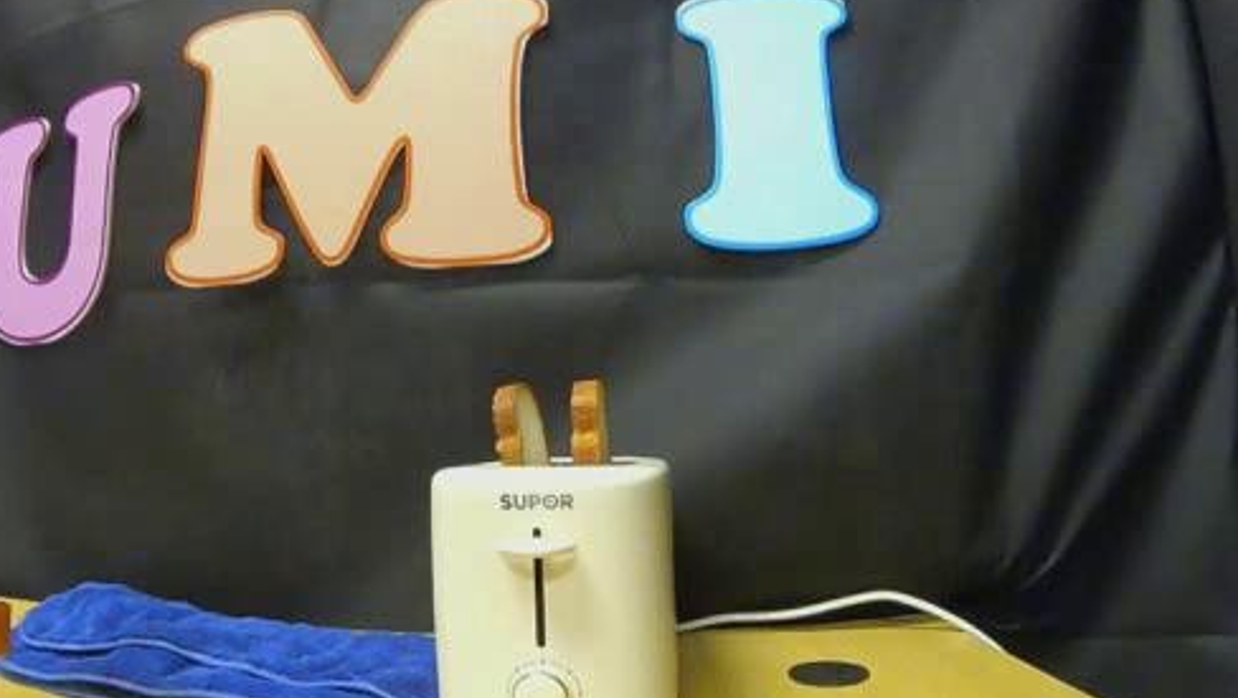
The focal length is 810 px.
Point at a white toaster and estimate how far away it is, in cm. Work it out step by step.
Location: (544, 531)
Edge pixels: (435, 608), (673, 599)
Span in the image = √((673 - 435)² + (608 - 599)²) = 238 px
Real span ≈ 13.4 cm
Depth = focal length × real span / span in the image = 810 × 13.4 / 238 = 45.6 cm
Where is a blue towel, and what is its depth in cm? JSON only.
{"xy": [331, 691], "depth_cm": 43.6}
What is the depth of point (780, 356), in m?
0.74
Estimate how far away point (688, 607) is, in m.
0.74
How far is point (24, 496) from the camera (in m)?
0.76
